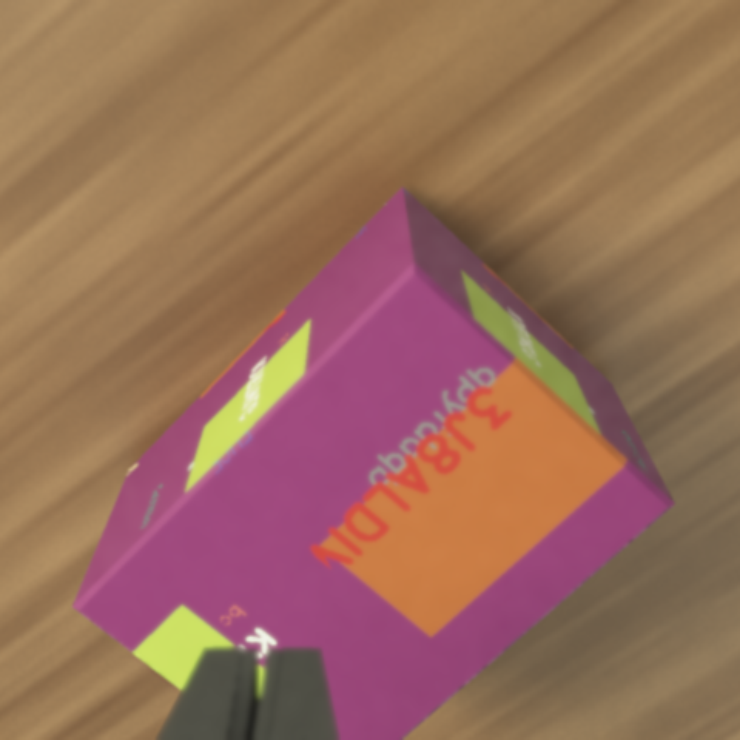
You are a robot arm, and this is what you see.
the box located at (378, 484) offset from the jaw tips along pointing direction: 4 cm.
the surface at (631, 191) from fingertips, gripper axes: Right 5 cm, up 4 cm, forward 8 cm.
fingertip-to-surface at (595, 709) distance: 11 cm.
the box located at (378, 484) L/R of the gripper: Right.
